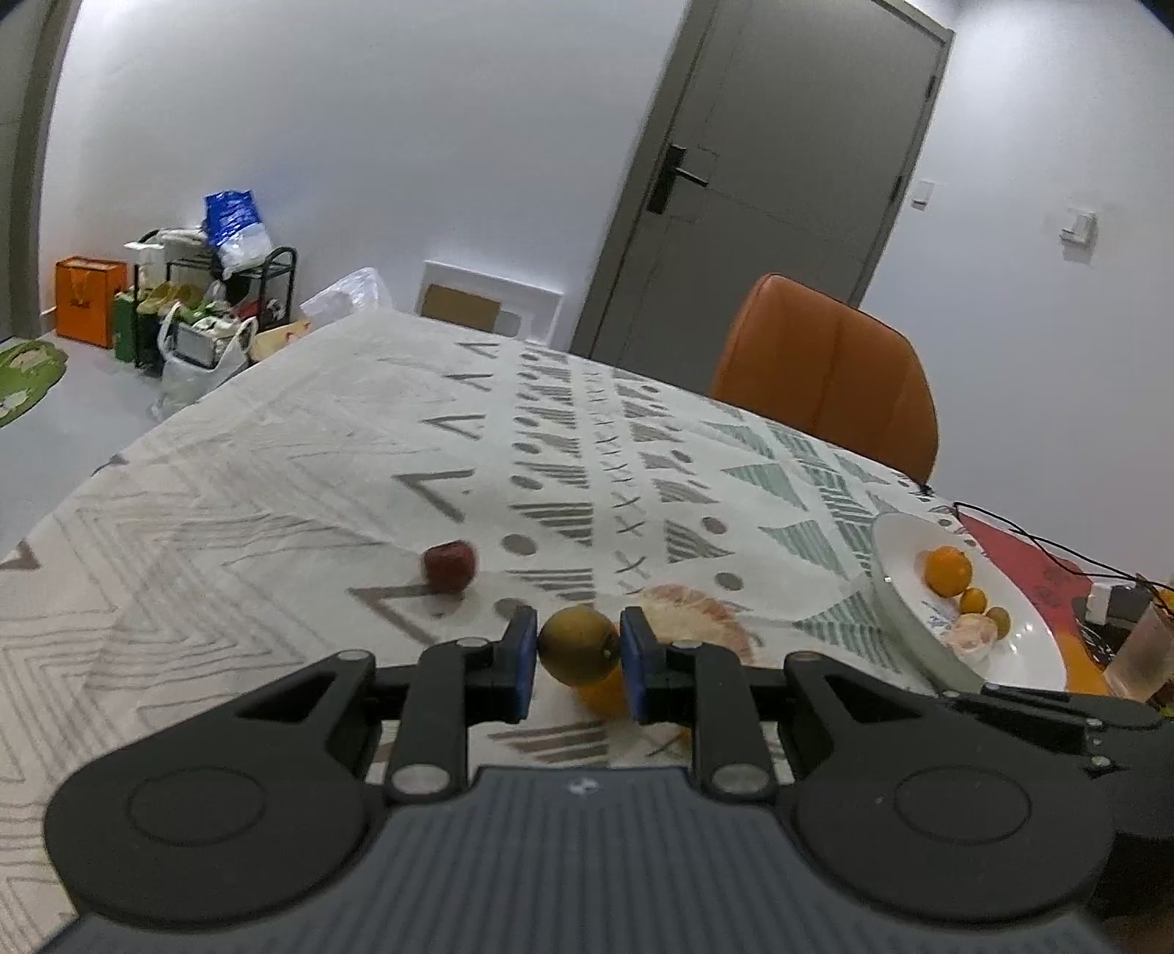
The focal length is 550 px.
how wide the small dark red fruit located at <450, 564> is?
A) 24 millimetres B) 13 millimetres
A
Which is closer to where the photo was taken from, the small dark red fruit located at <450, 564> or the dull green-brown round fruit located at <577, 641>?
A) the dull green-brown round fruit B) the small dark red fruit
A
